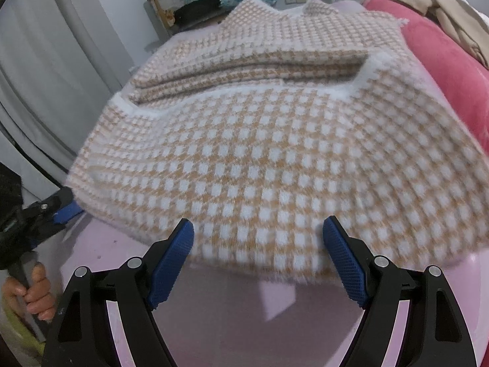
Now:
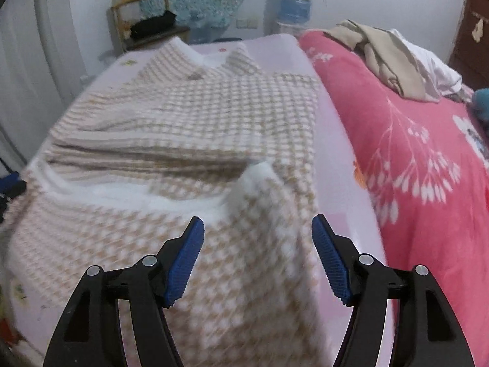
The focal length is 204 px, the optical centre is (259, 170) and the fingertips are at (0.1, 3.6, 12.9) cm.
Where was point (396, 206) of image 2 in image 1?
out of view
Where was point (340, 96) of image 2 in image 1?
[433, 65]
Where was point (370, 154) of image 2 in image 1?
[479, 133]
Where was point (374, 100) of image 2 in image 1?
[468, 72]
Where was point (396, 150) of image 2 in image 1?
out of view
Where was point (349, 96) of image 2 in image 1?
[441, 65]
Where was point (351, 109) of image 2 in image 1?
[447, 79]
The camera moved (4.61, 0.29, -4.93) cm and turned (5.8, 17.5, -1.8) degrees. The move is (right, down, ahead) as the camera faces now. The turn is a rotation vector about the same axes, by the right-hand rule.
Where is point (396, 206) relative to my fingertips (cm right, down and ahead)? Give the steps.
Same point in image 1: out of view, so can't triangulate
Depth ≈ 18.1 cm
Right of the camera ≈ 14.6 cm
Down from the camera ≈ 3.8 cm
From the fingertips = (right, down, depth) - fingertips = (14.6, 3.8, 18.1) - (0.1, 3.6, 12.9) = (14.5, 0.2, 5.2) cm
Between the fingers? no
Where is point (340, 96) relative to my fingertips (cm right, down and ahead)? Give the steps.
Same point in image 1: (433, 65)
Lens distortion: too large to triangulate
Depth ≈ 30.1 cm
Right of the camera ≈ 13.3 cm
Down from the camera ≈ -12.1 cm
From the fingertips = (right, down, depth) - fingertips = (13.3, -12.1, 30.1) - (0.1, 3.6, 12.9) = (13.2, -15.7, 17.2) cm
Between the fingers? no
